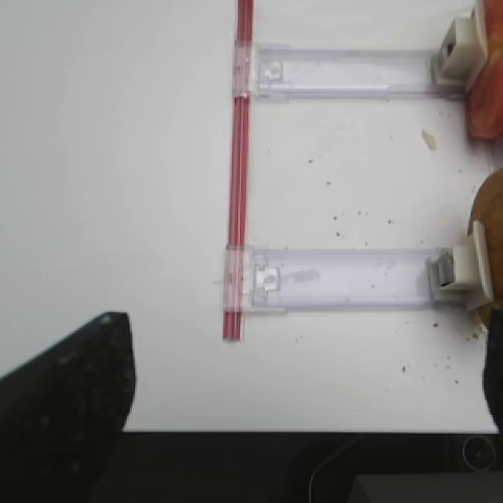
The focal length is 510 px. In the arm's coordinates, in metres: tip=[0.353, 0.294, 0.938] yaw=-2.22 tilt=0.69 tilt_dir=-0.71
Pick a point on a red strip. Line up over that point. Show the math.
Red strip: at (233, 325)
Where the gripper would land: (292, 374)
Gap right in the picture ≈ -0.034 m
Gap up in the picture ≈ 0.028 m
Picture right, in the arm's axes = (cos(yaw), sin(yaw)) = (cos(-2.22), sin(-2.22)) = (-0.605, -0.797)
Picture up, in the arm's axes = (-sin(yaw), cos(yaw)) = (0.797, -0.605)
Move = gap right · picture right + gap up · picture up = -0.034 · (-0.605, -0.797) + 0.028 · (0.797, -0.605) = (0.043, 0.010) m
Target = tip + move = (0.353, 0.294) + (0.043, 0.010) = (0.396, 0.304) m
Length of the move = √(0.043² + 0.010²) = 0.044 m
Already lined up (within 0.02 m)? 0.044 ≥ 0.02, so no
